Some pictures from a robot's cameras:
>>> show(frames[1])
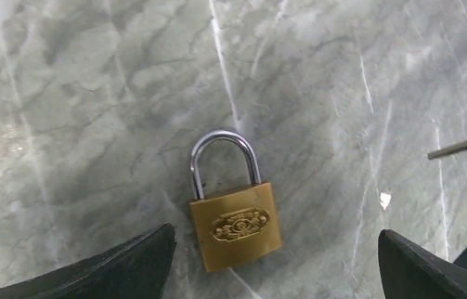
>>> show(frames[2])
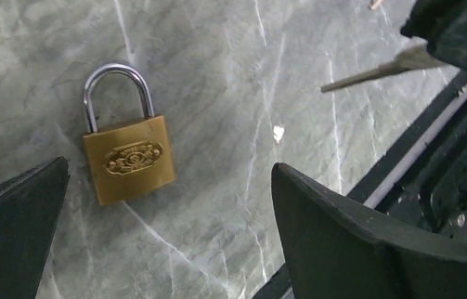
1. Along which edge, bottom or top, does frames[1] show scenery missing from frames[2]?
top
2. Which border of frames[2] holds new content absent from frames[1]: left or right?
right
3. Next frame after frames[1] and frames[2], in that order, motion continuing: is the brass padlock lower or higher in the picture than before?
higher
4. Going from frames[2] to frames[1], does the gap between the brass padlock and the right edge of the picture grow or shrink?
shrink
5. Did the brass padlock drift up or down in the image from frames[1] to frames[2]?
up
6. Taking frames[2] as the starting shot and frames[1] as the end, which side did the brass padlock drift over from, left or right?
left
